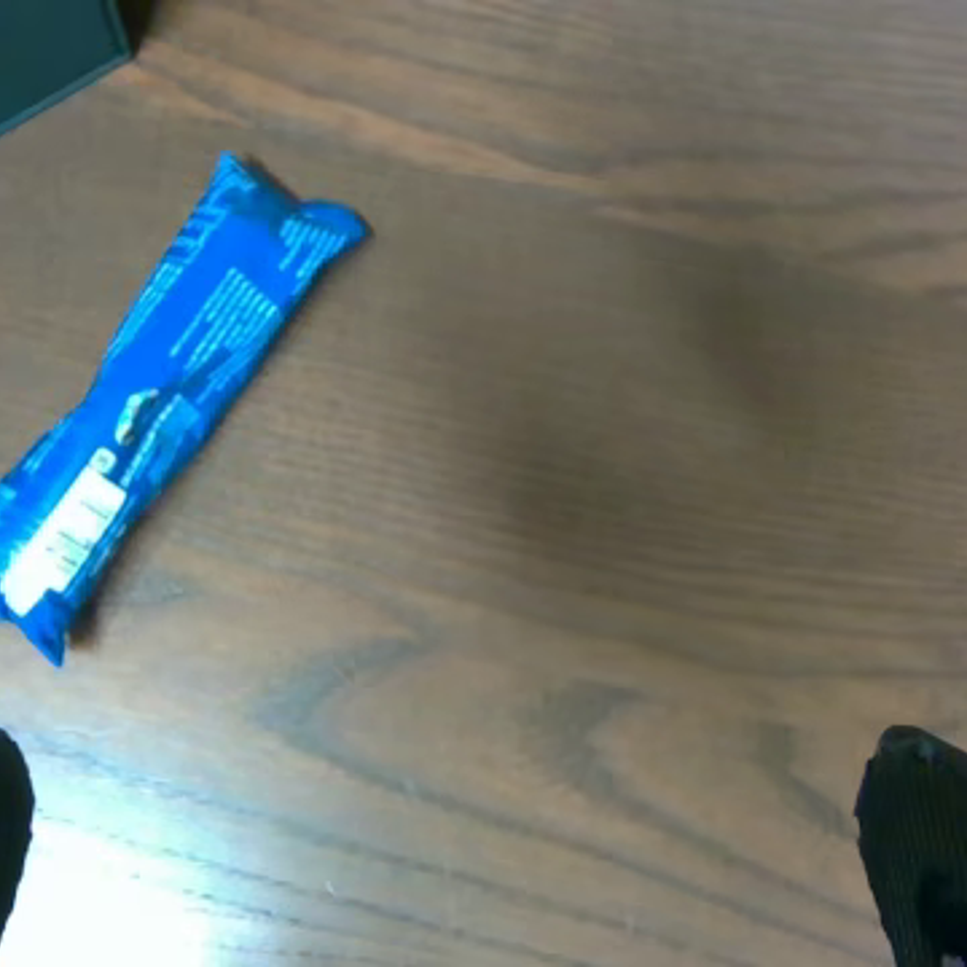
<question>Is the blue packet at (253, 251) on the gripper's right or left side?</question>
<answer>left</answer>
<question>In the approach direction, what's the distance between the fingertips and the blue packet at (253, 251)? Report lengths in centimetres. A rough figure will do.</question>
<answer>22 cm</answer>
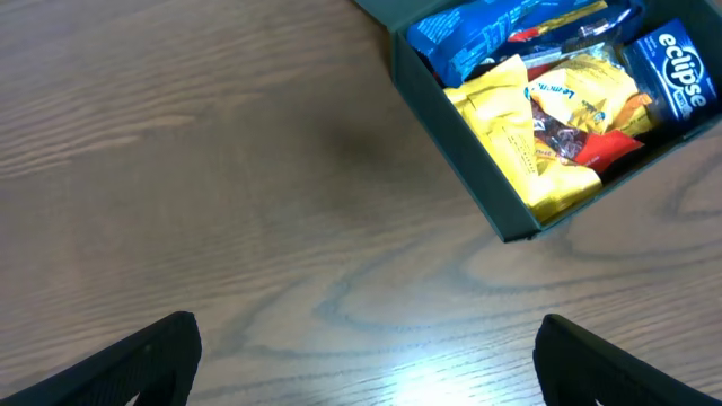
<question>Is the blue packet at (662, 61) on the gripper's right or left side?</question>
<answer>right</answer>
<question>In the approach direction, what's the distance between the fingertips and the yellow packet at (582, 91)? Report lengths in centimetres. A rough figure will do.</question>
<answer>20 cm</answer>
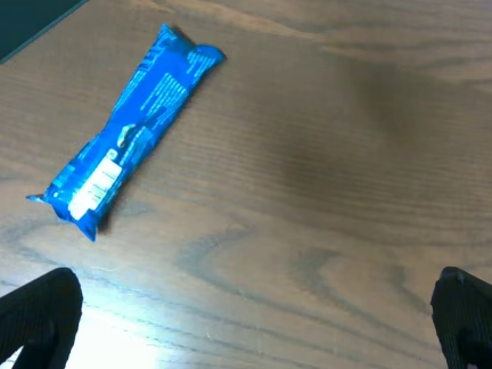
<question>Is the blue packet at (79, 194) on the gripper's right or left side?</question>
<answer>left</answer>
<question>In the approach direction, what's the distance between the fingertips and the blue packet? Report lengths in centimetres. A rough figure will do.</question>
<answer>16 cm</answer>
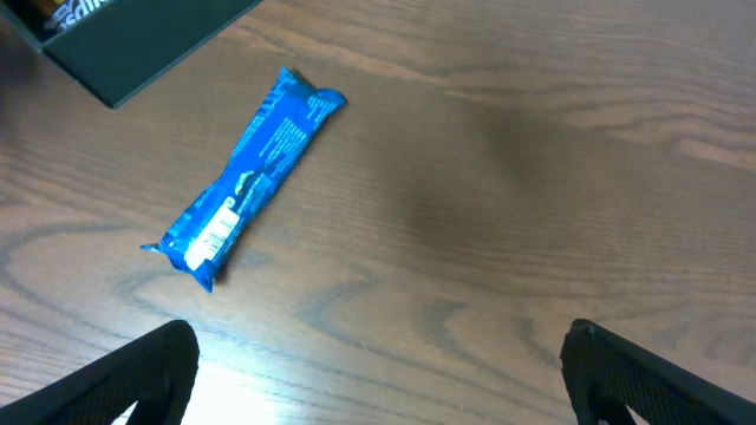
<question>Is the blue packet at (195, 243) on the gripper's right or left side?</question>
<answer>left</answer>
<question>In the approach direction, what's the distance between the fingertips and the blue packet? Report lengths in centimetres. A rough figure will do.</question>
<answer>16 cm</answer>
